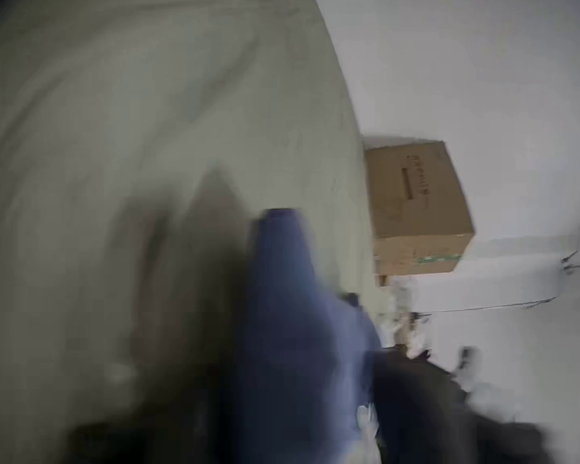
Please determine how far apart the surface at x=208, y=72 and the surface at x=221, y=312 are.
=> 0.123 m.
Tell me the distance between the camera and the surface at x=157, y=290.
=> 0.071 m.
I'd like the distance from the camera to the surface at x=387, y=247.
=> 1.026 m.
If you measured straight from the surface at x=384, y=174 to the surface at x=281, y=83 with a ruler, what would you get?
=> 1.074 m.
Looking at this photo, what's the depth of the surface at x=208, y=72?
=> 0.099 m.
